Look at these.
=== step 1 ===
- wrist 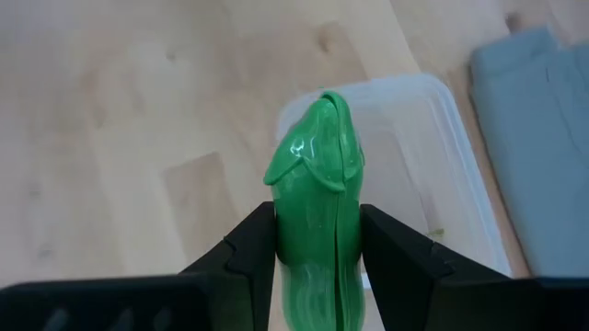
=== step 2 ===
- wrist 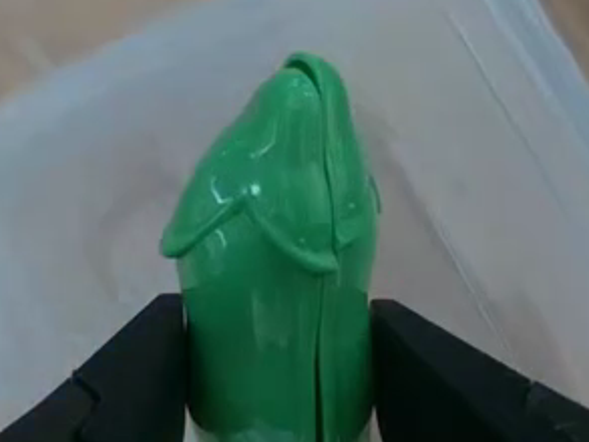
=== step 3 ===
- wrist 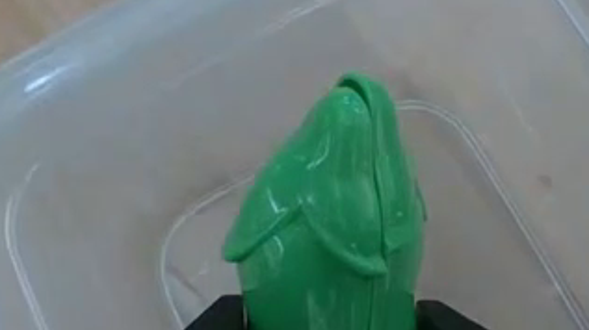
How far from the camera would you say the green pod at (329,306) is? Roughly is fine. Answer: 88 mm
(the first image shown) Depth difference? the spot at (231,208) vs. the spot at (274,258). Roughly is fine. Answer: 138 mm
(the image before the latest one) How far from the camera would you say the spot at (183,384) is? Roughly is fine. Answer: 87 mm
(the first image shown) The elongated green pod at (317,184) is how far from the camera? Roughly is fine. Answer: 87 mm
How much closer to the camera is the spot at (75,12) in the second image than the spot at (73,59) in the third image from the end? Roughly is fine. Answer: 76 mm
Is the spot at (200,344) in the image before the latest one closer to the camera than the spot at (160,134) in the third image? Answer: yes
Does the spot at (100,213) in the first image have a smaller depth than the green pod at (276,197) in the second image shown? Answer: no
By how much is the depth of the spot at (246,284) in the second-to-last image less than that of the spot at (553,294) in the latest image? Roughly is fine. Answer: 38 mm
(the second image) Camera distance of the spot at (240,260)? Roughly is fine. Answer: 89 mm
